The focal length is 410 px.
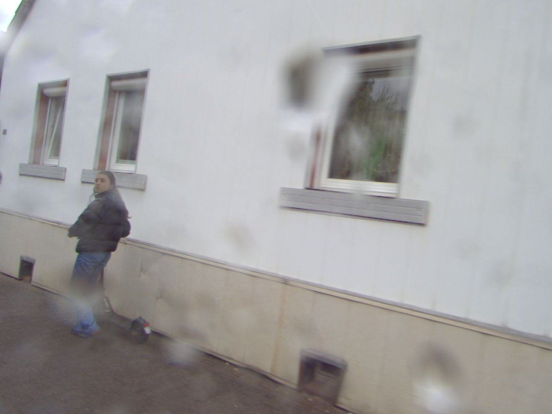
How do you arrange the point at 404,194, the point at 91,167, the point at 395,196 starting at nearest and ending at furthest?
the point at 404,194
the point at 395,196
the point at 91,167

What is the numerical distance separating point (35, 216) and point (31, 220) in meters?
0.10

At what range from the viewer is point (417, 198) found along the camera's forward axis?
3.14 m

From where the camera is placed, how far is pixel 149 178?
517 cm

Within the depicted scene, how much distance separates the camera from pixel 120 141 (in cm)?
610

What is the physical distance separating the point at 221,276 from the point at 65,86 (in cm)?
444

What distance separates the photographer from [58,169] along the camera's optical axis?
642 cm

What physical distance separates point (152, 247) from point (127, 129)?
2.14 metres

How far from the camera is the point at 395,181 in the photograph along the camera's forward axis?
11.6 feet

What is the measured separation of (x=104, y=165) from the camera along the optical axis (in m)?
6.03

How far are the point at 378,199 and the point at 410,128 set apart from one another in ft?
1.94

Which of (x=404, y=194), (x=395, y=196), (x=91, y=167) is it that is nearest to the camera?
(x=404, y=194)

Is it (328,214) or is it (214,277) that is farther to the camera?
(214,277)

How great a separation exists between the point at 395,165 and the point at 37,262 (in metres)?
5.51

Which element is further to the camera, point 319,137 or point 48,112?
point 48,112

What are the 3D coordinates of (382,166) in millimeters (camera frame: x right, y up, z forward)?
(979, 360, 3705)

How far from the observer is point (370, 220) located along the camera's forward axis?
333 centimetres

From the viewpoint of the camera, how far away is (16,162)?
24.1 ft

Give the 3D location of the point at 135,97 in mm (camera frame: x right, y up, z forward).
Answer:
(-2041, 1528, 6340)

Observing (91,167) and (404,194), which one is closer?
(404,194)

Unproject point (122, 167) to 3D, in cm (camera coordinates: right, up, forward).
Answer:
(-207, 51, 586)

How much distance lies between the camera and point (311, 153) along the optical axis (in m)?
3.79

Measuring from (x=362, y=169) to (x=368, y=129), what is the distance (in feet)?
1.42
